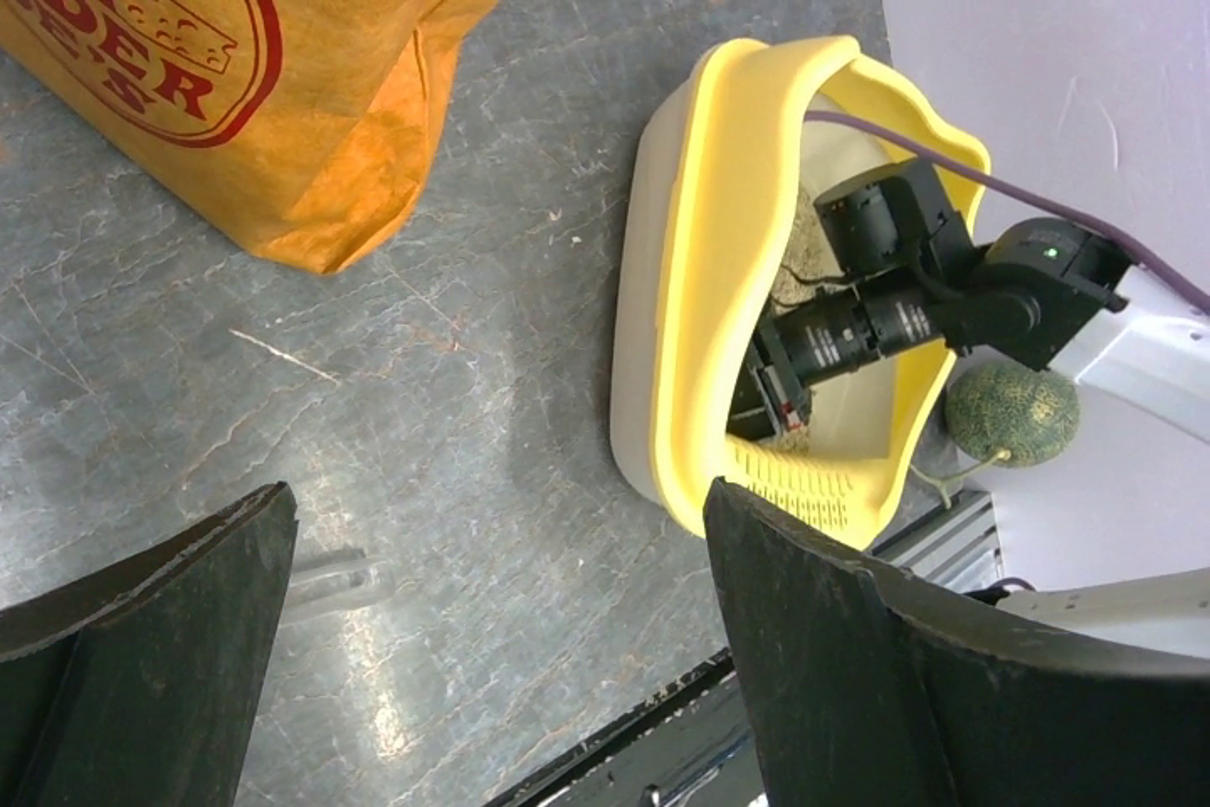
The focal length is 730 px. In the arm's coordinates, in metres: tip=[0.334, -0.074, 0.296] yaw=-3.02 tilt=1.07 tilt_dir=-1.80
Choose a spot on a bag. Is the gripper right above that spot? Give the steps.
Bag: pixel (273, 100)
Going straight down, the gripper lands at: (223, 479)
Error right in the image ≈ -0.015 m (measured parallel to the ground, though from here the point appears right of the landing spot)
Error up in the image ≈ 0.144 m
Image right, in the arm's axes = (cos(yaw), sin(yaw)) = (cos(-3.02), sin(-3.02)) = (-0.993, -0.121)
Image up, in the arm's axes = (-sin(yaw), cos(yaw)) = (0.121, -0.993)
Move = error right · image right + error up · image up = -0.015 · (-0.993, -0.121) + 0.144 · (0.121, -0.993) = (0.032, -0.141) m
New position = tip + move = (0.334, -0.074) + (0.032, -0.141) = (0.366, -0.215) m
Distance to move = √(0.032² + (-0.141)²) = 0.145 m
Lined up (within 0.02 m)? 0.145 ≥ 0.02, so no
